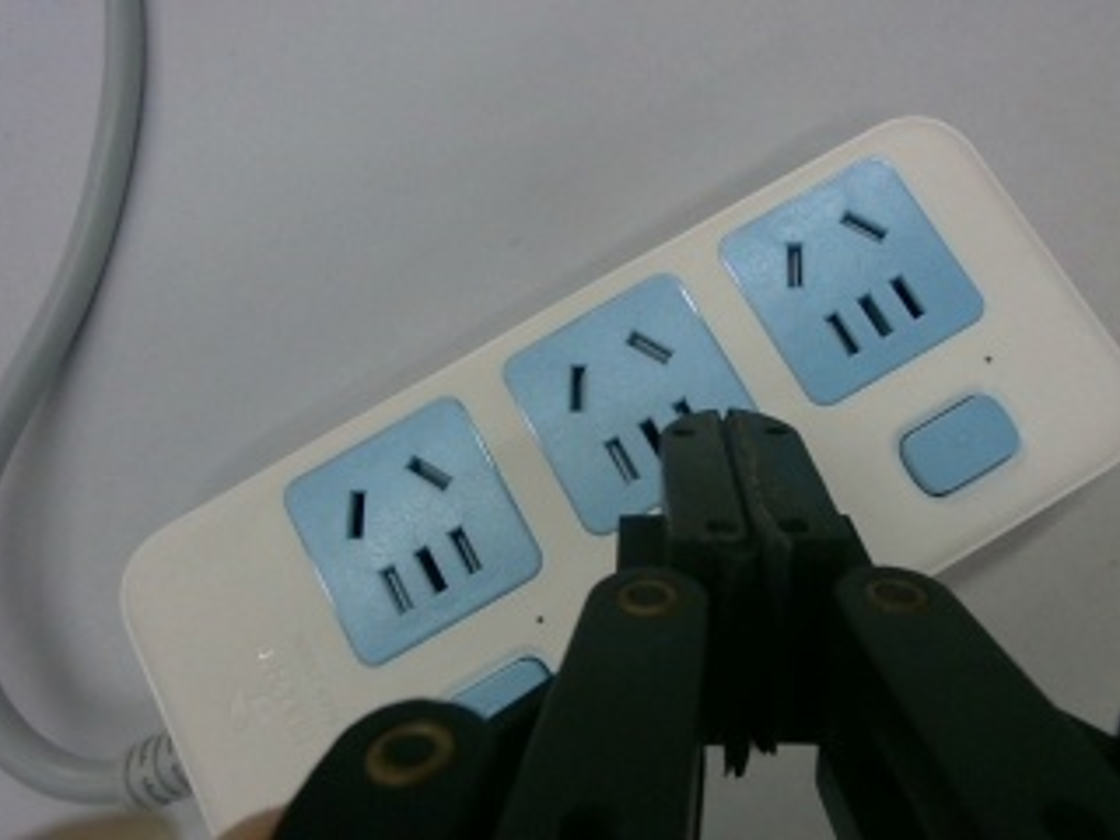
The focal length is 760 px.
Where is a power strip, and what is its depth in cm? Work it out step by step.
Position in the image: (866, 306)
Edge pixels: (180, 747), (1057, 266)
Apparent size = √((1057 - 180)² + (747 - 266)²) = 1000 px
Actual size ≈ 16.6 cm
Distance = focal length × actual size / apparent size = 760 × 16.6 / 1000 = 12.6 cm
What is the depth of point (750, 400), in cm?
12.7
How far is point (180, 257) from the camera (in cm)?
16.8
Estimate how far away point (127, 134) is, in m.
0.17
